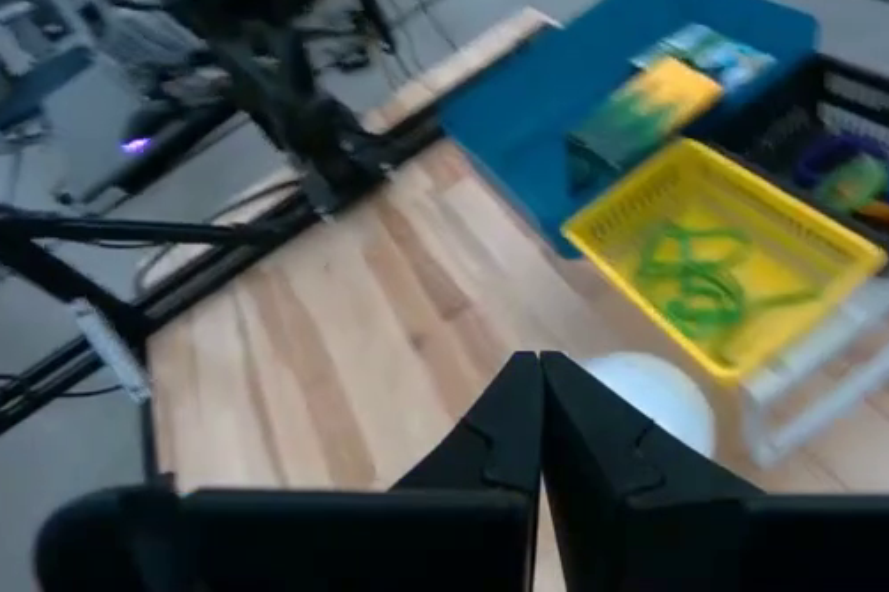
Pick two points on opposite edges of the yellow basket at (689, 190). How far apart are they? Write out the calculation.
Actual size ≈ 14.7 cm
Edge pixels: (639, 166), (811, 327)
Apparent size = √((811 - 639)² + (327 - 166)²) = 236 px
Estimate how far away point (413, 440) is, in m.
0.567
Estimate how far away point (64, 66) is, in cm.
282.4
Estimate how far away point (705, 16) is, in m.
0.504
